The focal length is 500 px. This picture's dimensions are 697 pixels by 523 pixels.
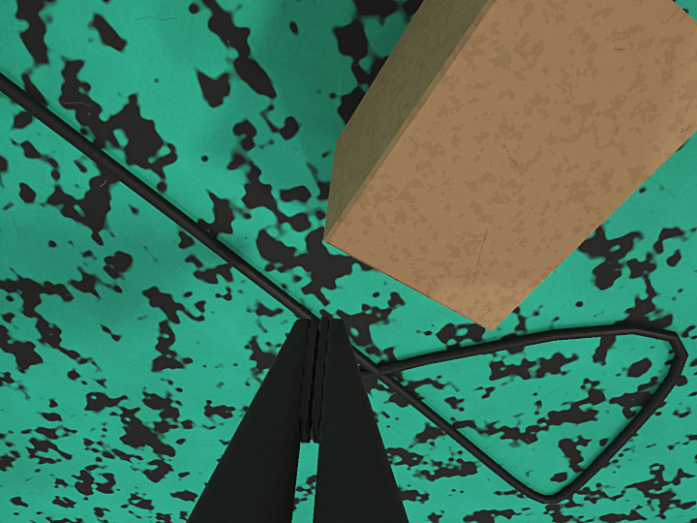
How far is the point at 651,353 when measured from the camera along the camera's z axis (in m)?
0.185

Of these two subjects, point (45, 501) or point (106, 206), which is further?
point (45, 501)

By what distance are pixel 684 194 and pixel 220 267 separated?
14.9cm

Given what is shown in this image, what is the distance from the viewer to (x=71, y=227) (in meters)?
0.161

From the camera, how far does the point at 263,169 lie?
0.149 meters

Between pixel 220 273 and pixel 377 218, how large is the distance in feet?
0.307

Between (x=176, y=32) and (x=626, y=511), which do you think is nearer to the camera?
(x=176, y=32)

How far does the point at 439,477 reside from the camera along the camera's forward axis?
22.9 cm

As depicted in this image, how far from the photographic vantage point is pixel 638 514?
0.792 ft

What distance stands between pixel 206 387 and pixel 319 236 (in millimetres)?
86

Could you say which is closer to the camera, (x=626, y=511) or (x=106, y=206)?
(x=106, y=206)

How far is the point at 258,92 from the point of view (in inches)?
5.40

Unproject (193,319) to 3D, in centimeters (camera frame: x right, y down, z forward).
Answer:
(-5.7, 2.1, 18.1)

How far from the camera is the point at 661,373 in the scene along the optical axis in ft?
0.626

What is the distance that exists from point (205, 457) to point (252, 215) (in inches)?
5.03

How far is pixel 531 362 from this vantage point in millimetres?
189

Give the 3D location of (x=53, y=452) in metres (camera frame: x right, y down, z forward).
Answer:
(-0.134, 0.087, 0.225)
